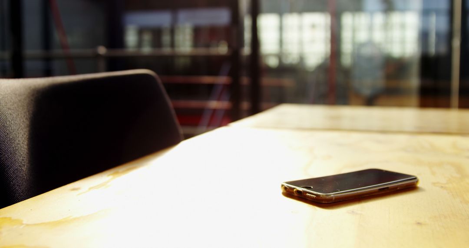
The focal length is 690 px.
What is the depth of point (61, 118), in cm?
98.5
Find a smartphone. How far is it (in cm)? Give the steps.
Position in the image: (349, 185)
Edges: (282, 191), (417, 179)
Apparent size = √((417 - 282)² + (191 - 179)²) = 136 px
Physical size ≈ 15.0 cm
Depth = focal length · physical size / apparent size = 690 · 15.0 / 136 = 76.1 cm
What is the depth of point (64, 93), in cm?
100.8
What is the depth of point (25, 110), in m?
0.919
